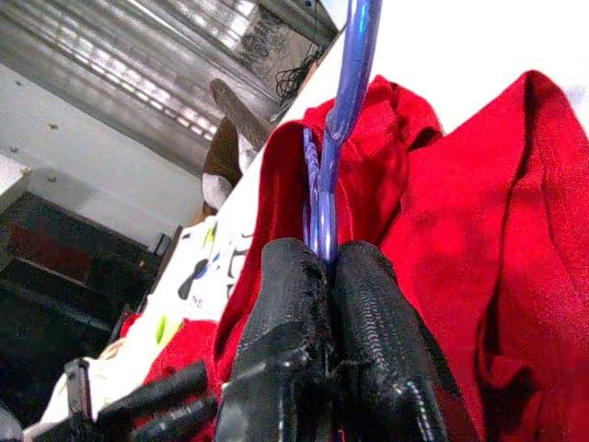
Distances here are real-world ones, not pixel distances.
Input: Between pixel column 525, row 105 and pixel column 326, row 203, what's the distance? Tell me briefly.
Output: Somewhere around 5 inches.
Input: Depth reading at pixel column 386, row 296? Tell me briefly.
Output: It's roughly 3 inches from the lens.
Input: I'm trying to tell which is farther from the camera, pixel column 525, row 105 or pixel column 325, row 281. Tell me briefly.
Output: Pixel column 525, row 105 is the farther one.
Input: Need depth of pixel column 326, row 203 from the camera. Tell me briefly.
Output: Roughly 4 inches from the viewpoint.
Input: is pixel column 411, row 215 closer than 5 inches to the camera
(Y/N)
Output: N
